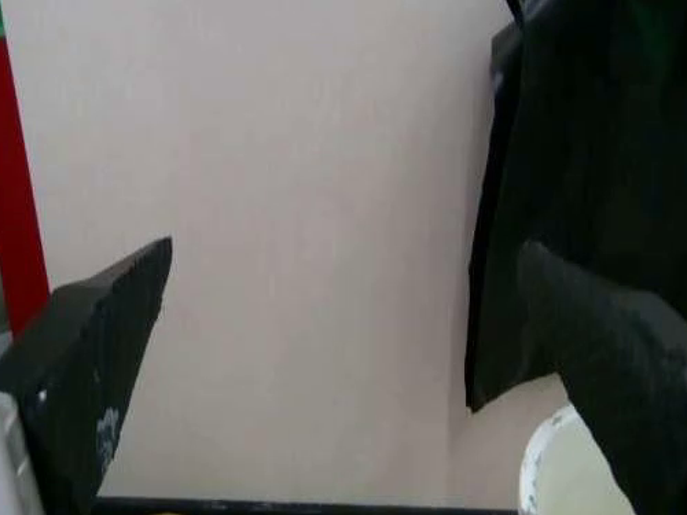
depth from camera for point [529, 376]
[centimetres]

48.8 cm

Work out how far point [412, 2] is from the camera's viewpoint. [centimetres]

42.3 cm

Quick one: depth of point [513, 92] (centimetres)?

38.0 cm

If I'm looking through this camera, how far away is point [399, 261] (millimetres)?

492 mm

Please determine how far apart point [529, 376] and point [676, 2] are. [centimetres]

28.5 cm

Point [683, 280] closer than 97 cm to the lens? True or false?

true

